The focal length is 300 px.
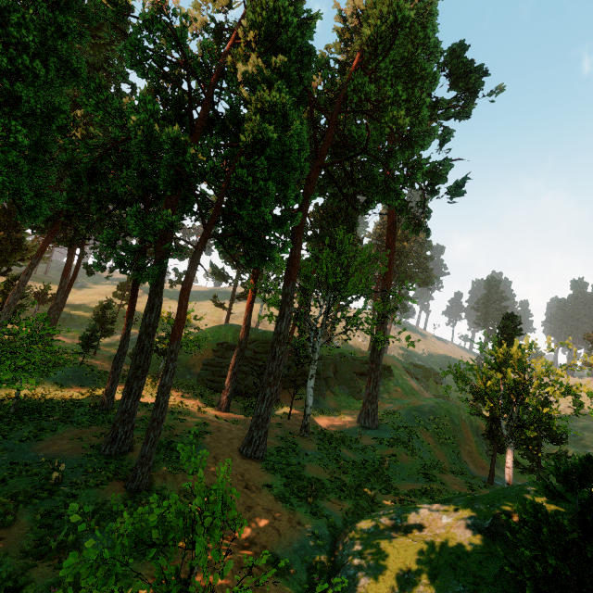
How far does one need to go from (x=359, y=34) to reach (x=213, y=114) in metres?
26.0

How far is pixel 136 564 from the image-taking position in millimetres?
8586

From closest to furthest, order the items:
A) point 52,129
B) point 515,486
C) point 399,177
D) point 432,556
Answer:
point 432,556
point 515,486
point 52,129
point 399,177

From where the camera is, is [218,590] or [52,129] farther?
[52,129]

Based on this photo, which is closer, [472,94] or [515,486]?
[515,486]

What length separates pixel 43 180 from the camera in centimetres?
1469

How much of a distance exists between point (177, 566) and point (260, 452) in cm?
1469

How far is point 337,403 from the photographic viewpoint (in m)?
38.8

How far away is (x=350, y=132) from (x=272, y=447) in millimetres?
22762

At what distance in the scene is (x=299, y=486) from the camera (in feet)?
49.3

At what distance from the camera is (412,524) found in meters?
11.3

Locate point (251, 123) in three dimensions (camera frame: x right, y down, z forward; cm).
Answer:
(-203, -781, 1341)

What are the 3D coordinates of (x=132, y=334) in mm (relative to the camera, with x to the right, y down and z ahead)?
(-24355, 5589, 44156)

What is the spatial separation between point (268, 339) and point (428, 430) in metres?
20.6

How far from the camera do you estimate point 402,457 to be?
22.8m

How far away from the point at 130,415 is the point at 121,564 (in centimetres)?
1347

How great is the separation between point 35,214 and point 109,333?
23608 mm

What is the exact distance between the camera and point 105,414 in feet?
58.8

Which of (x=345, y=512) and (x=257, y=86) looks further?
(x=257, y=86)

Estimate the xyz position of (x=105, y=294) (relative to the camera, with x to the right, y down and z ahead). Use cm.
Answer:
(-4247, -51, 6581)

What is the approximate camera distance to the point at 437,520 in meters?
11.0

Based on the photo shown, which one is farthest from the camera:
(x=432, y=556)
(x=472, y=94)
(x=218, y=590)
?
(x=472, y=94)

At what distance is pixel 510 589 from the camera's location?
320 inches
